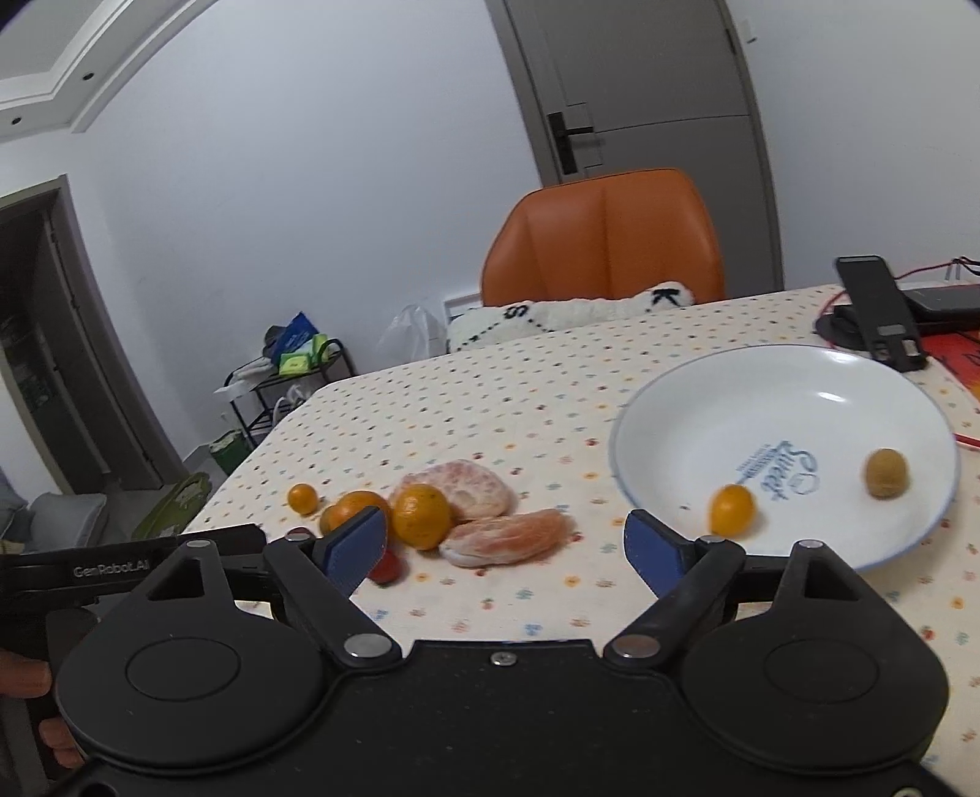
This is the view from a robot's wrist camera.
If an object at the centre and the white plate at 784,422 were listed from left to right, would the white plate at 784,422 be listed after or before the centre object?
after
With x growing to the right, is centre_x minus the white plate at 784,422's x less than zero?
yes
